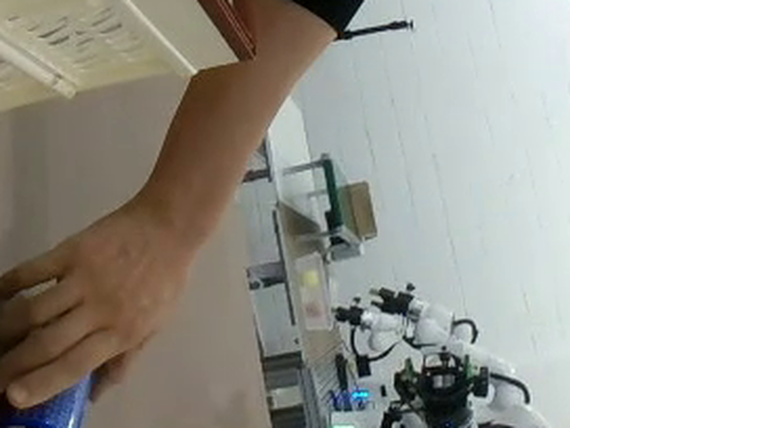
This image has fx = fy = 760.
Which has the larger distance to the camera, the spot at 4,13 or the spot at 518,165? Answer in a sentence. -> That would be the spot at 518,165.
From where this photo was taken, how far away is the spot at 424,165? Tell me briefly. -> 4.63 m.
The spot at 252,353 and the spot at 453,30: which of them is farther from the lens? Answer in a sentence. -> The farther one is the spot at 453,30.
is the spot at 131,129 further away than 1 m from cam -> no
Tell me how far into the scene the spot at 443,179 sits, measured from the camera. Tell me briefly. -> 4.59 m from the camera.
